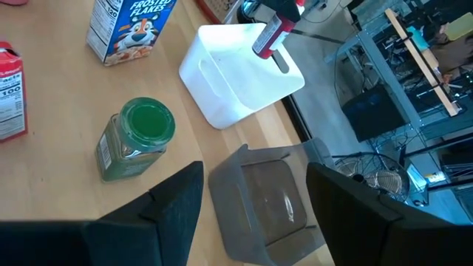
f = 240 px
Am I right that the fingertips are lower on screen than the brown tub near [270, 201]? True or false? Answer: False.
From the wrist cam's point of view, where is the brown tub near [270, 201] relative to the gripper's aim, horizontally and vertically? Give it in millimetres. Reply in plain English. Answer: Needs 44 mm right and 180 mm down to point at the brown tub near [270, 201].
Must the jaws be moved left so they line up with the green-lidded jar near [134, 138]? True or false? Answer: True
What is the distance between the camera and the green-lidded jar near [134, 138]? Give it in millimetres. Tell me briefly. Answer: 182 mm, roughly.
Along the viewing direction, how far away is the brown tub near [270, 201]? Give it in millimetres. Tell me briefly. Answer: Around 379 mm.
